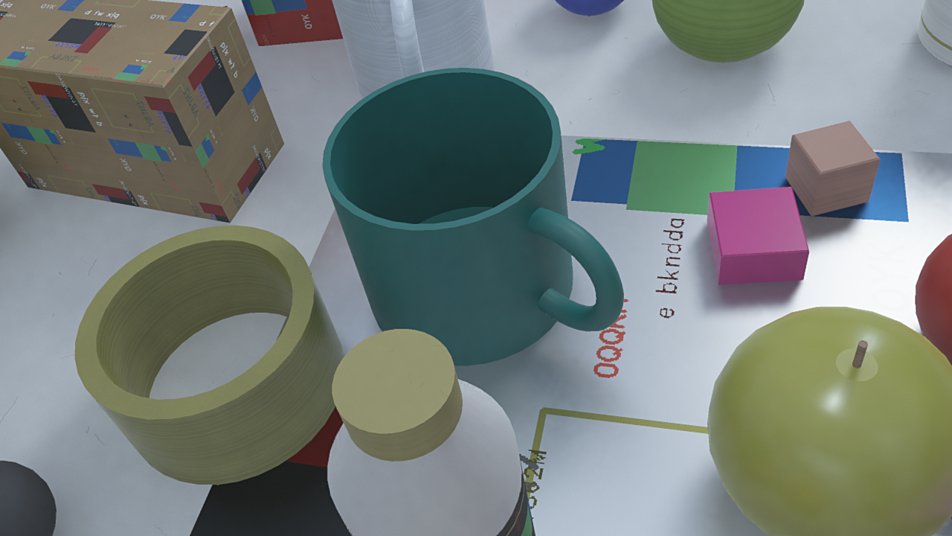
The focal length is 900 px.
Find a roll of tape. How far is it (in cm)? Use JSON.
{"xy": [184, 305], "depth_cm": 38.7}
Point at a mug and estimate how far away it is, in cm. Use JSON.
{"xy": [454, 174], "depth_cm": 40.6}
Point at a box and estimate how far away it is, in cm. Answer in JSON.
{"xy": [134, 104], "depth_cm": 39.6}
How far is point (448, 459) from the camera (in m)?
0.222
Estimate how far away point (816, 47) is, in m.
0.471
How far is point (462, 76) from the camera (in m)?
0.365
